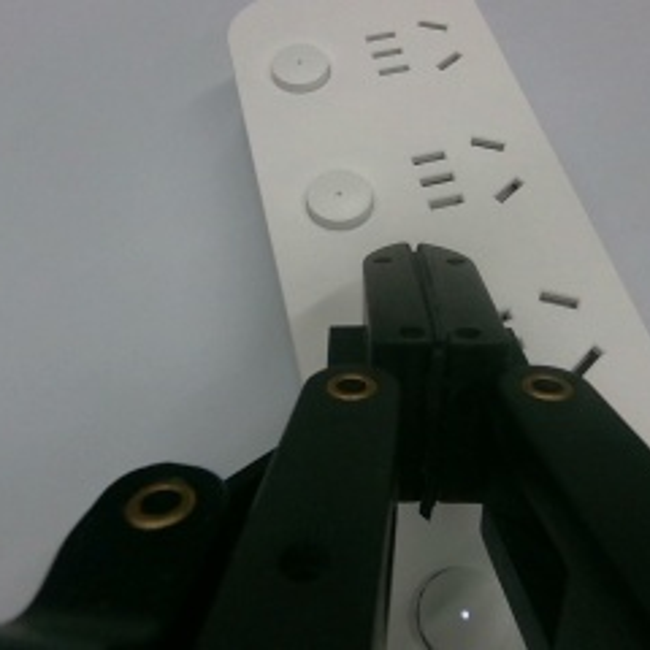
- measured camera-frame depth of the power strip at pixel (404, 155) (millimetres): 138
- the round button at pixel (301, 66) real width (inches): 0.6
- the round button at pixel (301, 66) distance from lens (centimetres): 14.8
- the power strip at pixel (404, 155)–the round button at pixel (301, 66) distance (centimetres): 3.8
